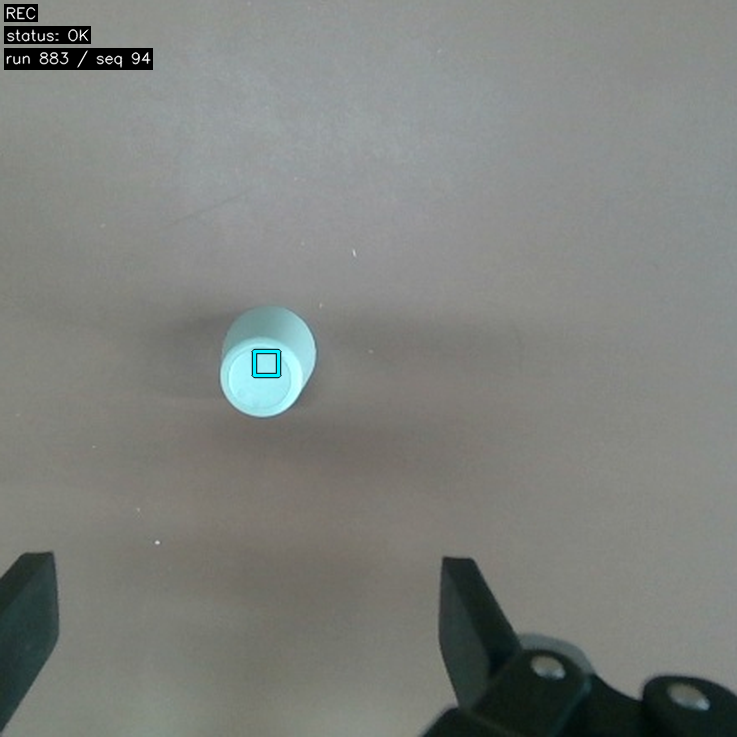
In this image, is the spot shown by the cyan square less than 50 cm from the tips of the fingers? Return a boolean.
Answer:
True
